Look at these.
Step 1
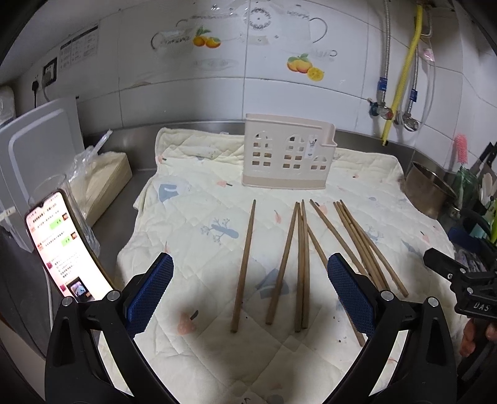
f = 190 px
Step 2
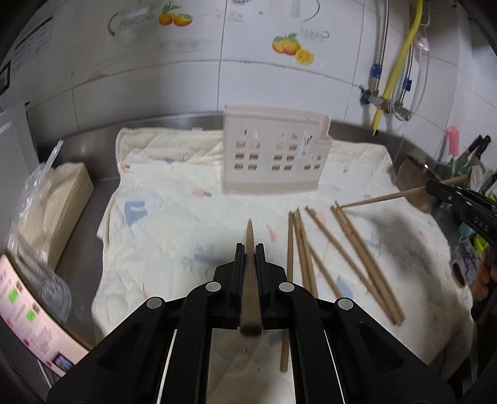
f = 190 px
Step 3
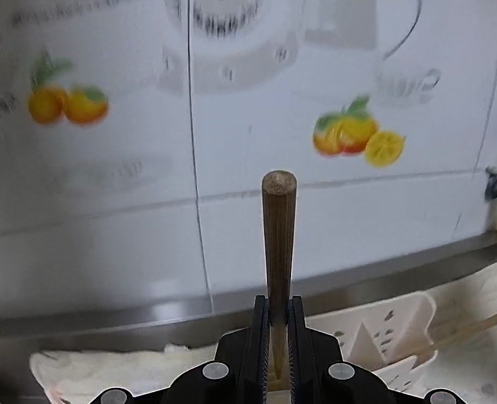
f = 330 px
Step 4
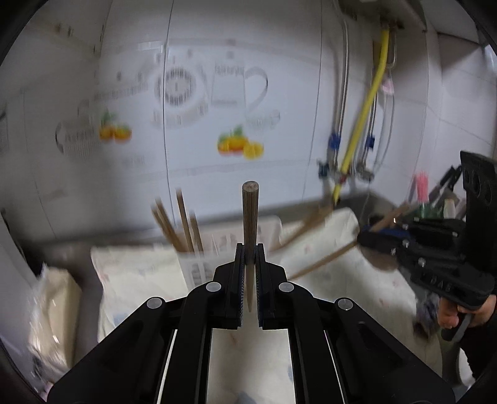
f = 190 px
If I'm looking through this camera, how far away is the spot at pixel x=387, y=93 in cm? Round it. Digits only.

43

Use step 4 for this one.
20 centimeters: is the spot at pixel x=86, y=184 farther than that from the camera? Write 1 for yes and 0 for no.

1

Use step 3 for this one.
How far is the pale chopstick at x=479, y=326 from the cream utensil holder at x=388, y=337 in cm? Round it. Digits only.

11

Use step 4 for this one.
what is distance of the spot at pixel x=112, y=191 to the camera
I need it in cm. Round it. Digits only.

30

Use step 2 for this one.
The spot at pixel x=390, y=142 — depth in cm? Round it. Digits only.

50

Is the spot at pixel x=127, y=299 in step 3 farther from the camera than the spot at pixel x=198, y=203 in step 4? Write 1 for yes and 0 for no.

0

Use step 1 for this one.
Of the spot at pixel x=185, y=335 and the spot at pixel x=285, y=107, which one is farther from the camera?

spot at pixel x=285, y=107

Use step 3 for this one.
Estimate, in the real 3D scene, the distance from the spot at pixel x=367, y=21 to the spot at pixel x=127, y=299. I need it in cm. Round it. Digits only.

34

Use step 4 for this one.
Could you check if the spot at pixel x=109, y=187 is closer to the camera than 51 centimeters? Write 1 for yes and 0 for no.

1

